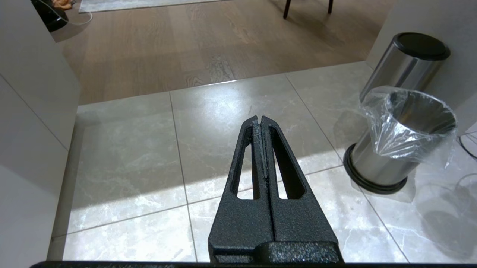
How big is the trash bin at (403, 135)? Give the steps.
Actual size ≈ 36.5 cm
Opposite edges: (384, 193), (419, 91)
Apparent size = √((419 − 384)² + (193 − 91)²) = 108 px
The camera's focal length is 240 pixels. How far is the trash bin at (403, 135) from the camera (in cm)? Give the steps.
Depth = focal length × actual size ÷ apparent size = 240 × 36.5 ÷ 108 = 81.1 cm
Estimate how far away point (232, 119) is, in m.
1.106
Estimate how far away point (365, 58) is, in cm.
147.6
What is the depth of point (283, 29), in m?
1.705
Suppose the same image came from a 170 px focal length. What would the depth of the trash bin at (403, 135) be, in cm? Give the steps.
Depth = focal length × actual size ÷ apparent size = 170 × 36.5 ÷ 108 = 57.5 cm
